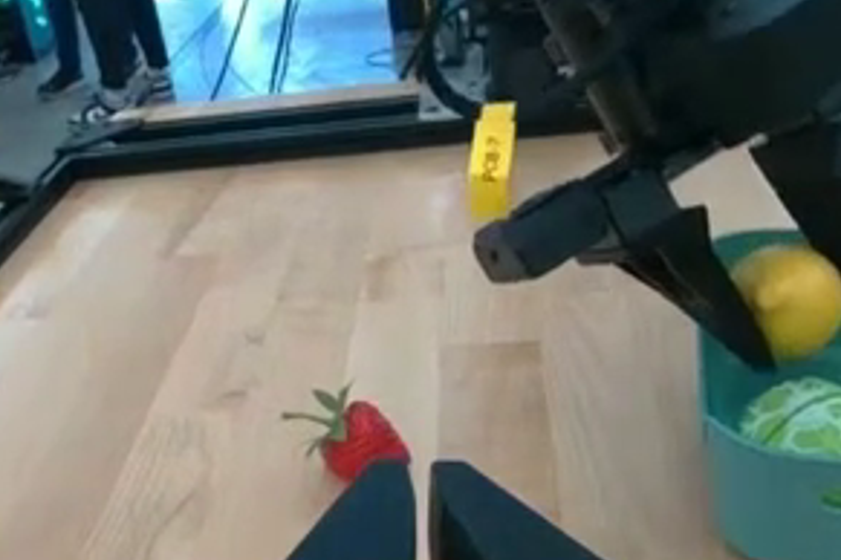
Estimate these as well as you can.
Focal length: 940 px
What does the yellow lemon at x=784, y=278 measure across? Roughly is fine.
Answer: 0.03 m.
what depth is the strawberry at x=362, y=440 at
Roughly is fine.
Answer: 0.37 m.
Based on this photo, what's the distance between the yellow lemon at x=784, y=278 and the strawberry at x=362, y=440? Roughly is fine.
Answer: 0.17 m.
